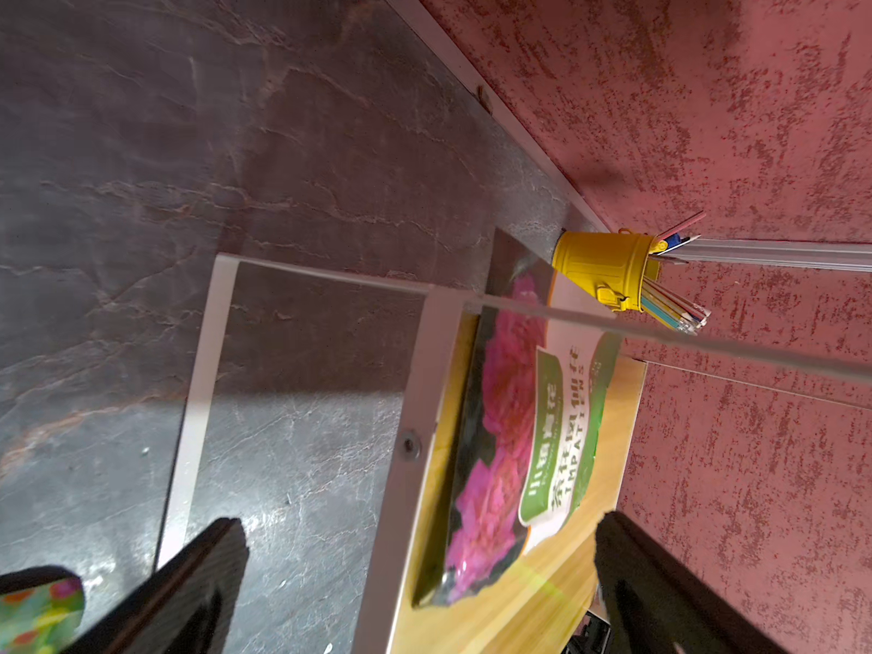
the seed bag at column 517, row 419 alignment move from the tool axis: Right by 3 centimeters, then up by 1 centimeter
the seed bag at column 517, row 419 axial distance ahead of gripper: 3 centimeters
